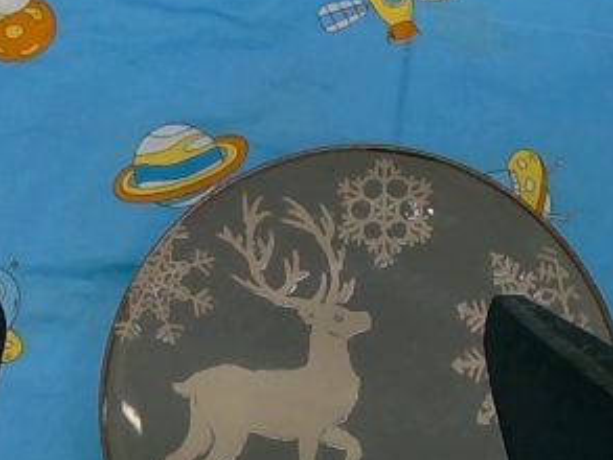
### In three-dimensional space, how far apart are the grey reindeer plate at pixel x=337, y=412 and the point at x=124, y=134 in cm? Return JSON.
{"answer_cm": 15.2}

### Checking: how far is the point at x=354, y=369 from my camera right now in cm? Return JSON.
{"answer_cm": 34.5}

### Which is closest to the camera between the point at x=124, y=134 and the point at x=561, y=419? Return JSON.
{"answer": "point at x=561, y=419"}

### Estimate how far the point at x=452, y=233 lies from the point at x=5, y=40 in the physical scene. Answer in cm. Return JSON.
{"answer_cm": 22.0}

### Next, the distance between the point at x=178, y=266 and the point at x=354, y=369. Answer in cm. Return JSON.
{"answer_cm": 8.5}

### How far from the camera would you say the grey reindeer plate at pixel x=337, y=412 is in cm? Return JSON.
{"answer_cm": 34.2}

